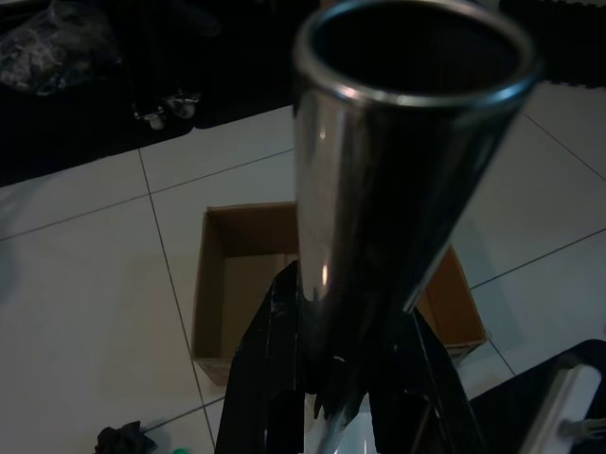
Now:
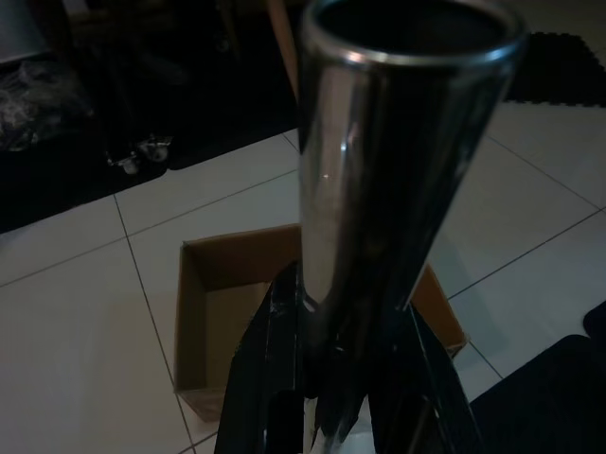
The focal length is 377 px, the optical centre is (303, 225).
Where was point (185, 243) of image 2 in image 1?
[209, 209]
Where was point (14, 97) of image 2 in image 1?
[42, 39]
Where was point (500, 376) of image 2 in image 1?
[513, 373]
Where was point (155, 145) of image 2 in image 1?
[183, 101]
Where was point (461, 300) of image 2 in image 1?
[484, 291]
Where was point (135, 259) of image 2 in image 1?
[157, 218]
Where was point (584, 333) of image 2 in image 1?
[605, 340]
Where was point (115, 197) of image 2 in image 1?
[139, 152]
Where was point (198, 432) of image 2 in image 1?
[209, 394]
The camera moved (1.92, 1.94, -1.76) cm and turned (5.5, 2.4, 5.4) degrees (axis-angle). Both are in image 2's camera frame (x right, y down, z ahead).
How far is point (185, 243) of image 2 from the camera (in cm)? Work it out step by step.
Same point in image 1: (209, 209)
Lens distortion: small
Corrected for the turn = (209, 209) rotated by (-5.5, -2.4, -5.4) degrees = (192, 255)
Disparity in y = 255 − 243 = 12 px
Pixels from centre = 255 − 225 = 30 px
Depth = (focal length × move down − pixels from centre × move ahead) ÷ disparity = (377 × 1.94 − 30 × (-1.76)) ÷ 12 = (731.38 − (-52.8)) ÷ 12 = 784.18 ÷ 12 = 65.3 cm
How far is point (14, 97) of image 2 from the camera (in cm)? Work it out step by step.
Same point in image 1: (42, 39)
Lens distortion: small
Corrected for the turn = (42, 39) rotated by (-5.5, -2.4, -5.4) degrees = (14, 103)
Disparity in y = 103 − 97 = 6 px, too small to triangulate
Depth ≈ 109.5 cm
